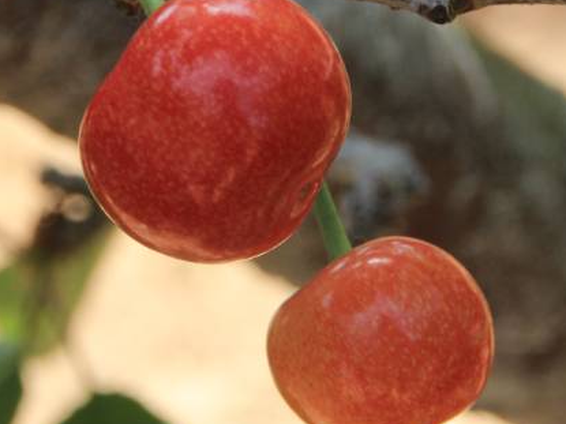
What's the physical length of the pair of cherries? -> I'd put the pair of cherries at 3.9 centimetres.
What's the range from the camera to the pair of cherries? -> That's 16.3 centimetres.
